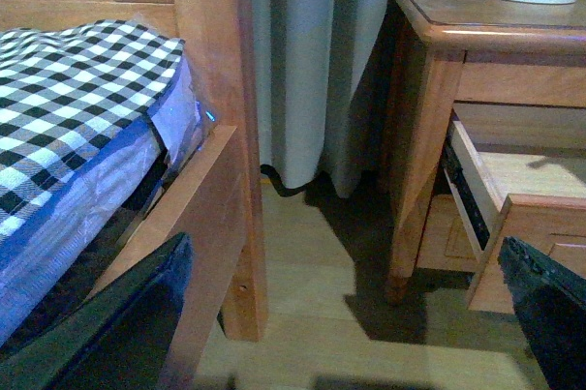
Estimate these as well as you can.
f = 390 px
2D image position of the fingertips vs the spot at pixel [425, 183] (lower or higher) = Lower.
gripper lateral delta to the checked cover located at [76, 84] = 17.1 centimetres left.
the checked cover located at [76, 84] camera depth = 26.7 centimetres.
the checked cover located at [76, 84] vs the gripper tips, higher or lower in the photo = Higher.
